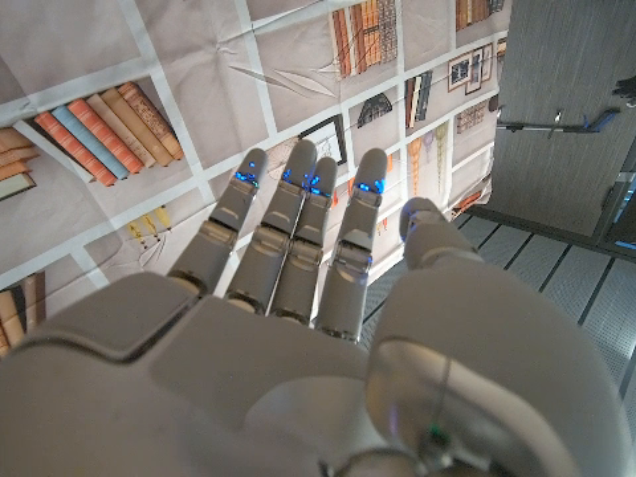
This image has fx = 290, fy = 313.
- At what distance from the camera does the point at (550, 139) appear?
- 6.0 feet
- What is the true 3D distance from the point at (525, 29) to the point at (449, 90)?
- 4.5 feet
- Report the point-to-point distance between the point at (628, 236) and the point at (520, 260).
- 1.8 feet
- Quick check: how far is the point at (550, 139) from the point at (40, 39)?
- 7.4 feet
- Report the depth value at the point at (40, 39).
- 1.0 feet
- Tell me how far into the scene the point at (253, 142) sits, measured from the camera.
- 1.6 feet
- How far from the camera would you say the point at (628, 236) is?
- 6.0 feet
